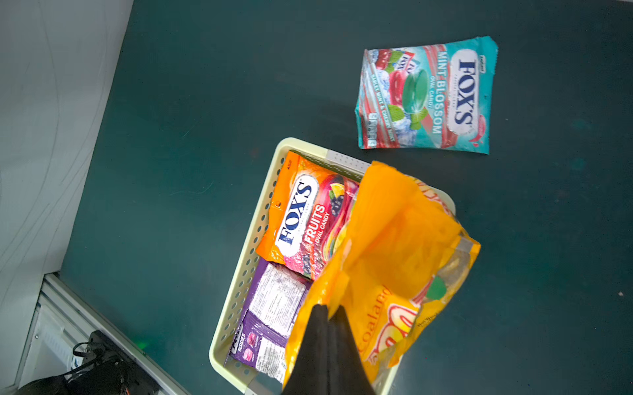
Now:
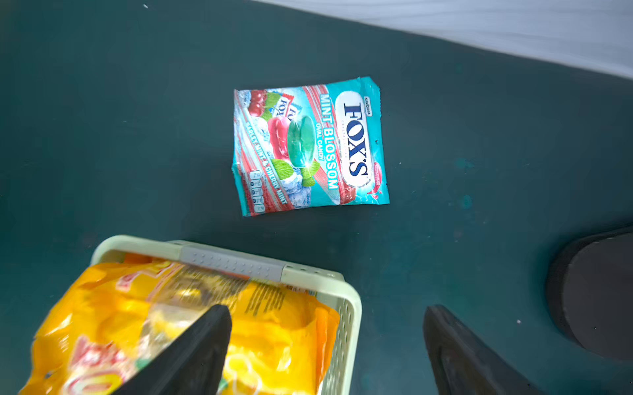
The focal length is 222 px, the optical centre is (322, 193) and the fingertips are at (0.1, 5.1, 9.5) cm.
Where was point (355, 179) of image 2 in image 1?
[459, 127]
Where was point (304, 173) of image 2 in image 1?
[412, 118]
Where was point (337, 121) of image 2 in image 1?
[450, 75]
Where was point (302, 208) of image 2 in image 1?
[407, 147]
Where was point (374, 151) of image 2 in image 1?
[482, 105]
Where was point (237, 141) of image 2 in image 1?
[362, 89]
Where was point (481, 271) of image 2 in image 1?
[582, 235]
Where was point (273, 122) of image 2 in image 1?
[394, 74]
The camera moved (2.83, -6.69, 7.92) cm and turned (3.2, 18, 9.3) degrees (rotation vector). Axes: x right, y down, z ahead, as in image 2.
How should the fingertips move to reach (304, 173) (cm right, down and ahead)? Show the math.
Same point in image 1: (412, 118)
Lens distortion: small, but non-square pixels can throw off triangulation
Depth by eye ≈ 24.7 cm
Right of the camera ≈ -2.1 cm
Down from the camera ≈ -2.1 cm
Offset = (right, down, depth) − fingertips = (-2.1, -2.1, 24.7) − (0.1, 5.1, 9.5) = (-2.2, -7.2, 15.2) cm
Between the fingers? no
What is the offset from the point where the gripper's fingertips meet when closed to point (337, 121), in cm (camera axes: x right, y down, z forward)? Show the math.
Same point in image 1: (450, 75)
Lens distortion: small, but non-square pixels can throw off triangulation
Depth by eye ≈ 24.6 cm
Right of the camera ≈ 1.6 cm
Down from the camera ≈ -7.5 cm
Offset = (right, down, depth) − fingertips = (1.6, -7.5, 24.6) − (0.1, 5.1, 9.5) = (1.5, -12.6, 15.1) cm
Between the fingers? no
